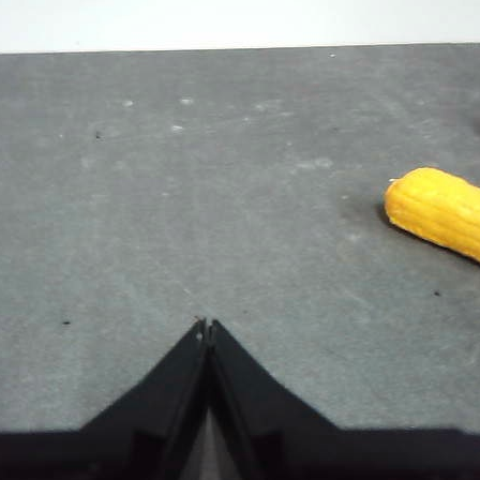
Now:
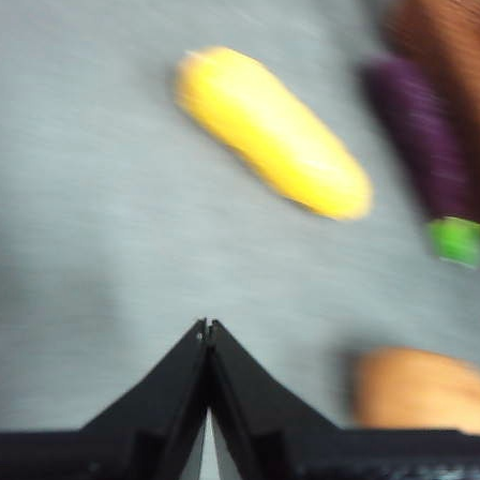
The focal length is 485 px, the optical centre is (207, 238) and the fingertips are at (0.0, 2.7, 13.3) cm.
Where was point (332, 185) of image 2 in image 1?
out of view
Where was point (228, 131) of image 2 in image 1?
[437, 231]
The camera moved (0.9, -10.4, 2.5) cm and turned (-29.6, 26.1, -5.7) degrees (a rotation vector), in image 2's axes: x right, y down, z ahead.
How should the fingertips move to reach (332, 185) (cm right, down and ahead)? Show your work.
Same point in image 1: out of view, so can't triangulate
Estimated depth: about 29.3 cm
Right of the camera = (x - centre x) * depth / focal length = (332 - 207) * 29.3 / 485 = 7.6 cm
Down from the camera = (y - centre y) * depth / focal length = (185 - 238) * 29.3 / 485 = -3.2 cm
Offset = (right, down, depth) - fingertips = (7.6, -3.2, 29.3) - (0.0, 2.7, 13.3) = (7.6, -5.9, 16.0) cm
Between the fingers? no
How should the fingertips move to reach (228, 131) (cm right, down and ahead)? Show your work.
Same point in image 1: (437, 231)
Lens distortion: small
Corrected for the turn = (437, 231) rotated by (29.6, -26.1, 5.7) degrees = (223, -20)
Parallax in y = -20 - 131 = -151 px
Pixels from centre = -20 - 238 = -258 px
Depth = (focal length * move down - pixels from centre * move ahead) / parallax = (485 * (-10.4) - (-258) * 2.5) / (-151) = (-5044 - (-645)) / (-151) = -4399 / (-151) = 29.1 cm
Right of the camera = (x - centre x) * depth / focal length = (228 - 207) * 29.1 / 485 = 1.3 cm
Down from the camera = (y - centre y) * depth / focal length = (131 - 238) * 29.1 / 485 = -6.4 cm
Offset = (right, down, depth) - fingertips = (1.3, -6.4, 29.1) - (0.0, 2.7, 13.3) = (1.3, -9.1, 15.8) cm
Between the fingers? no
